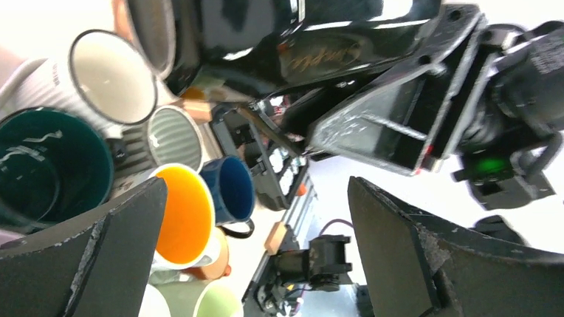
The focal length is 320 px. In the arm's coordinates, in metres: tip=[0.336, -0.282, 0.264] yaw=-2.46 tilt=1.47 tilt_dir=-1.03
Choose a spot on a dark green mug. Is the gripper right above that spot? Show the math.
Dark green mug: at (32, 176)
Spot straight below the gripper: (27, 246)
Error right in the image ≈ -0.015 m
Error up in the image ≈ 0.058 m
Image right, in the arm's axes = (cos(yaw), sin(yaw)) = (cos(-2.46), sin(-2.46)) = (-0.777, -0.630)
Image up, in the arm's axes = (-sin(yaw), cos(yaw)) = (0.630, -0.777)
Move = error right × image right + error up × image up = -0.015 × (-0.777, -0.630) + 0.058 × (0.630, -0.777) = (0.048, -0.036) m
Target = tip + move = (0.336, -0.282) + (0.048, -0.036) = (0.384, -0.318) m
Distance to move = √(0.048² + (-0.036)²) = 0.060 m
Lined up (within 0.02 m)? 0.060 ≥ 0.02, so no
